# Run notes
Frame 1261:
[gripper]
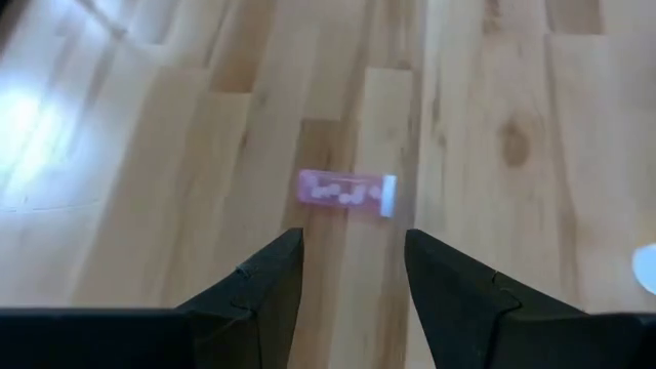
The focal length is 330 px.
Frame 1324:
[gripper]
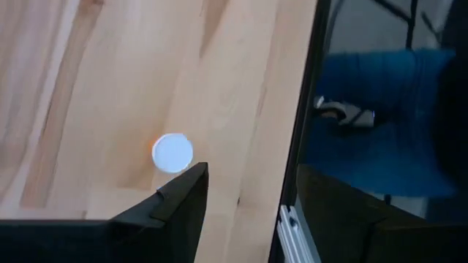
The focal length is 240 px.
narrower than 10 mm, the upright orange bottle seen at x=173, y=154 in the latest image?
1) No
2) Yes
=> 1)
